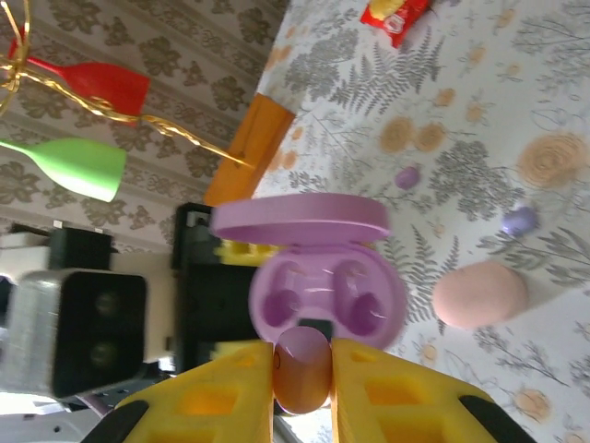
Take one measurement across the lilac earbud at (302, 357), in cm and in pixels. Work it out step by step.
Actual span ≈ 2.0 cm
Opposite edges: (302, 326), (302, 413)
Span in pixels = 413 - 326 = 87 px
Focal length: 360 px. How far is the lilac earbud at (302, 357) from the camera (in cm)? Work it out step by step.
Distance from the camera = focal length * actual span / span in pixels = 360 * 2.0 / 87 = 8.3 cm
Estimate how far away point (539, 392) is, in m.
0.222
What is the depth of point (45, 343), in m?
0.112
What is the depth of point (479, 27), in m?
0.325
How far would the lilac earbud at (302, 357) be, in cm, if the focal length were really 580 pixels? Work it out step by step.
Distance from the camera = focal length * actual span / span in pixels = 580 * 2.0 / 87 = 13.3 cm
